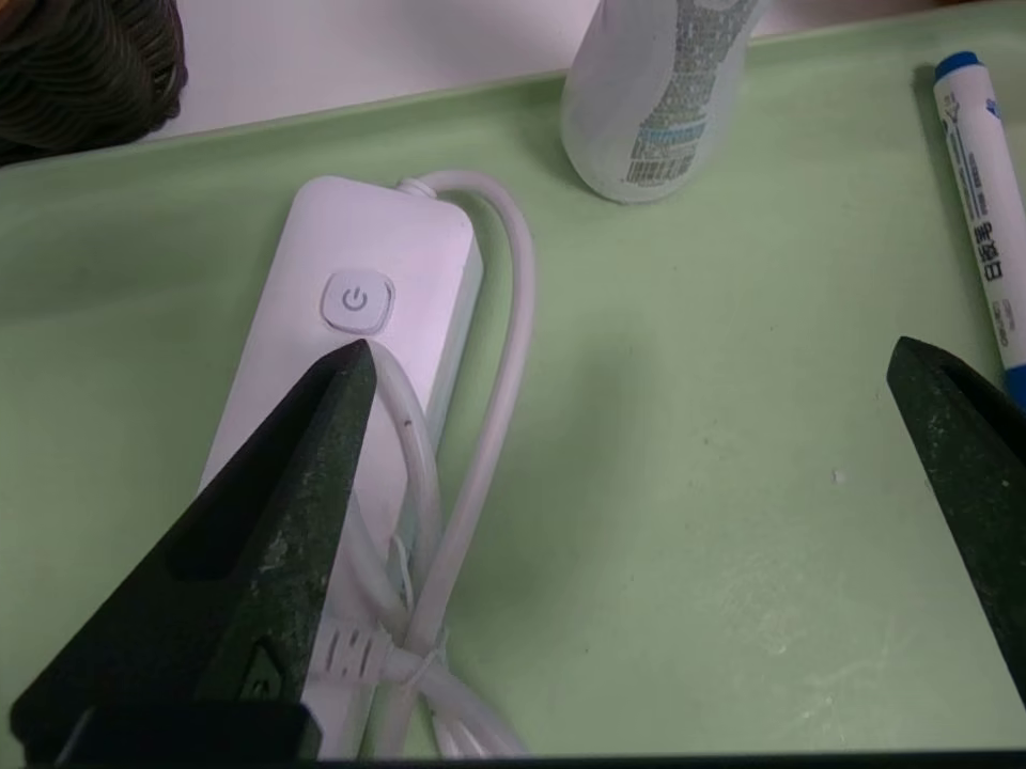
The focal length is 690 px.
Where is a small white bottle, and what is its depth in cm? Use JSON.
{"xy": [657, 97], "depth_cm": 16.3}
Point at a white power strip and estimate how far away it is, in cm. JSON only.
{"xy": [369, 246], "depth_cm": 17.8}
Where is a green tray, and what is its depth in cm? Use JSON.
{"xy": [711, 556], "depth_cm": 20.1}
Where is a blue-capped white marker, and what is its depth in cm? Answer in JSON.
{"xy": [994, 235], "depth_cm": 21.3}
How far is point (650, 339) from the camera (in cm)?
21.2
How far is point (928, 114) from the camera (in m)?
0.235
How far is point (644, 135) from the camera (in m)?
0.179
